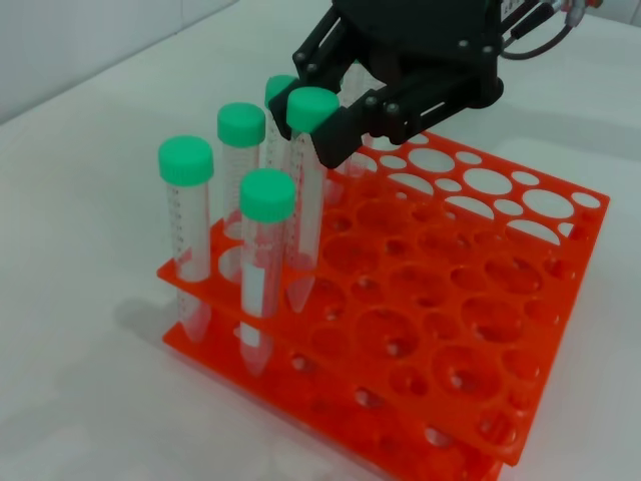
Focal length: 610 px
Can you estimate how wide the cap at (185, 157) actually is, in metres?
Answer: 0.020 metres.
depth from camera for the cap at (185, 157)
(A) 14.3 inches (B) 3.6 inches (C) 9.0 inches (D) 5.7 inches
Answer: (C)
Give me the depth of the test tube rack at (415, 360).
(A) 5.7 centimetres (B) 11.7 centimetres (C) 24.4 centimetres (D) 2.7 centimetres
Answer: (C)
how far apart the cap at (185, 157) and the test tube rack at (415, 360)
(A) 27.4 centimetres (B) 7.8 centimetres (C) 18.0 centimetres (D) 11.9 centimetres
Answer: (D)
